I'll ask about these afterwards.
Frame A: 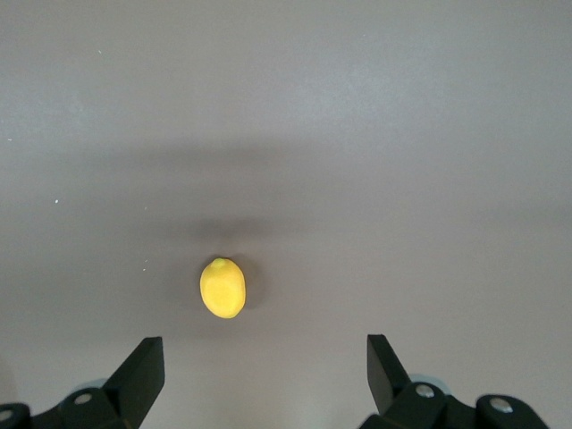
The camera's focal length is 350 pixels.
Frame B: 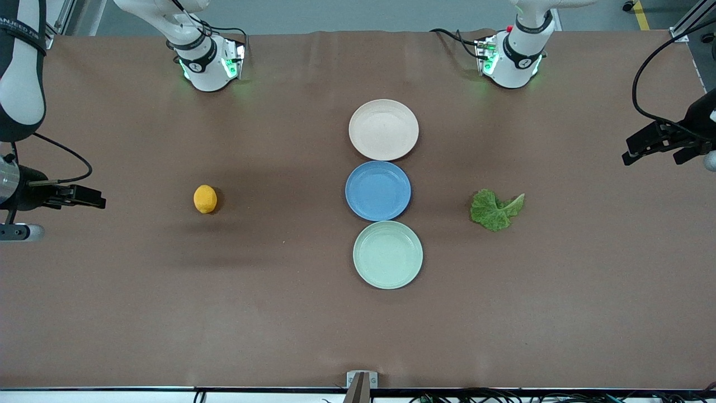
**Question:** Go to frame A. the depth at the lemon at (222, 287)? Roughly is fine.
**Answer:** roughly 481 millimeters

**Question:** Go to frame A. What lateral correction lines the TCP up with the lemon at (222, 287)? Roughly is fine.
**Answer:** 77 millimeters left

